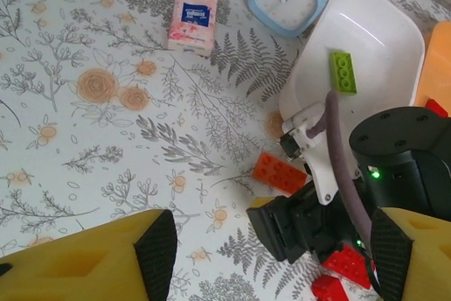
If someone who confuses left with right were asked to point at the object on the left here, which would they point at, the small pink card located at 191,21 or the green brick located at 341,71?
[a] the small pink card
[b] the green brick
-> [b]
A tray lid slides in from the camera's right side. Which is hidden last: the green brick located at 341,71 or the small pink card located at 191,21?
[a] the green brick
[b] the small pink card
-> [b]
